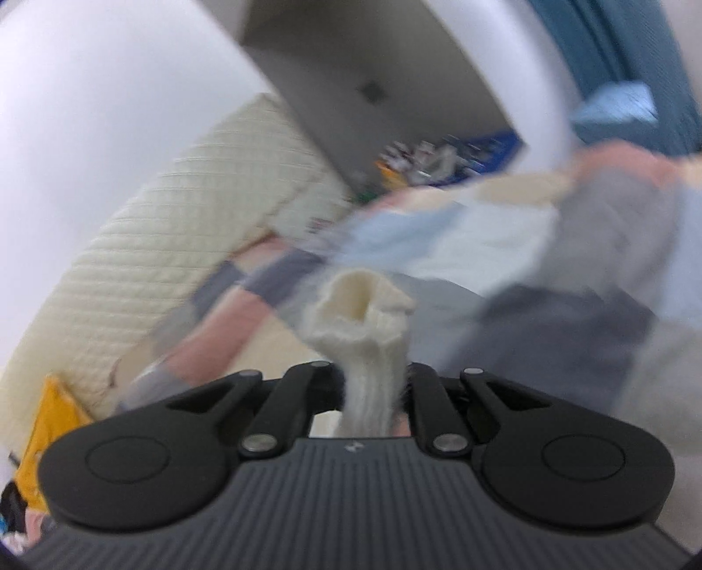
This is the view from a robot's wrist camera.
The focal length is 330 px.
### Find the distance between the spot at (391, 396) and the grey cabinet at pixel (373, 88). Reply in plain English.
1294 millimeters

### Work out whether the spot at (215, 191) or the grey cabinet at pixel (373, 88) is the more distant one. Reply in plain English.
the grey cabinet at pixel (373, 88)

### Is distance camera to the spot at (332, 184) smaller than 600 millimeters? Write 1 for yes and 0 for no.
0

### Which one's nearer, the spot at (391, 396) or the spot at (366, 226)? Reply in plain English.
The spot at (391, 396), I think.

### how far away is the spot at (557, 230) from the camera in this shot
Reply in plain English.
The spot at (557, 230) sits about 272 millimeters away.

